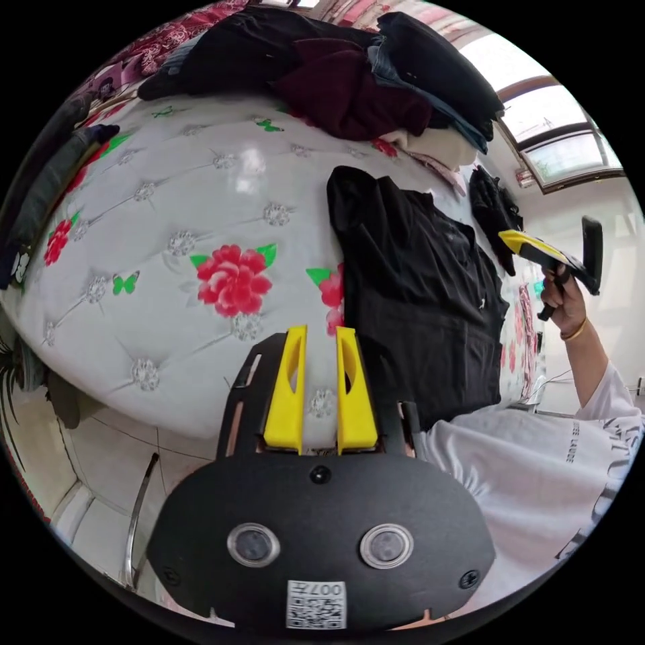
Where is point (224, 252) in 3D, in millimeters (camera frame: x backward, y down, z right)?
(-222, -103, -135)

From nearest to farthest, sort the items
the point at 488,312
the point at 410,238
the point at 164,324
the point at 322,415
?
the point at 164,324, the point at 322,415, the point at 410,238, the point at 488,312

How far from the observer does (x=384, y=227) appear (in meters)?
0.296

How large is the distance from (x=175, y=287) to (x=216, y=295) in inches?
2.31

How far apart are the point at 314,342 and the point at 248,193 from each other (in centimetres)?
25.4

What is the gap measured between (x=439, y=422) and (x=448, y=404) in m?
0.051

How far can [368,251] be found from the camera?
0.273 meters

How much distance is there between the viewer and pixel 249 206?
0.776 feet

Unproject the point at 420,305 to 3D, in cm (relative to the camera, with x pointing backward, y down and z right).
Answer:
(-33.8, -4.6, 18.4)

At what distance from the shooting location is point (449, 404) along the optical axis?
0.353m

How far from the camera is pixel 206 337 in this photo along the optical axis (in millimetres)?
205

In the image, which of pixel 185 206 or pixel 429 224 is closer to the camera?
pixel 185 206

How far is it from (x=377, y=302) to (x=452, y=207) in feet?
1.753

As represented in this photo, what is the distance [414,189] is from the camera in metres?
0.394

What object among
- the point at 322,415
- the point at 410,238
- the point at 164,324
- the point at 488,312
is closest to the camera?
the point at 164,324

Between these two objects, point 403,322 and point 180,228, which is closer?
point 180,228

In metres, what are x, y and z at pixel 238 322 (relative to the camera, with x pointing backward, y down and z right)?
(-0.222, -0.008, -0.108)

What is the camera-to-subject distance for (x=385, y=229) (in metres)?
0.297

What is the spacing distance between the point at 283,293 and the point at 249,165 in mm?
244

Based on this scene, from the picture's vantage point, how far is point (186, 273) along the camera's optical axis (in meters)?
0.201

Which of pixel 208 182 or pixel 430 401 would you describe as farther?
pixel 430 401

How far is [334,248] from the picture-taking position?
0.933 feet
